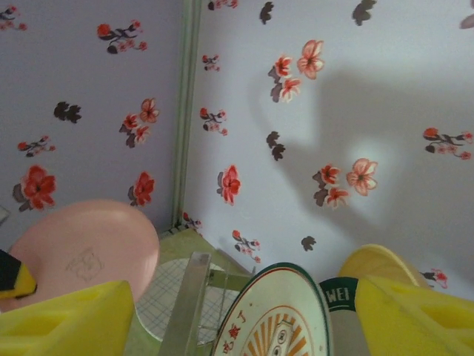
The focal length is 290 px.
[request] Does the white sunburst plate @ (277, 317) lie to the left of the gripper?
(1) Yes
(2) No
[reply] 2
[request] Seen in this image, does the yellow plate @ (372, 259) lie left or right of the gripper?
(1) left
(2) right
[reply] 2
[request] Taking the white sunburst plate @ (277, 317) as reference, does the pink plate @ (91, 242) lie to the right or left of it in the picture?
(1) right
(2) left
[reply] 2
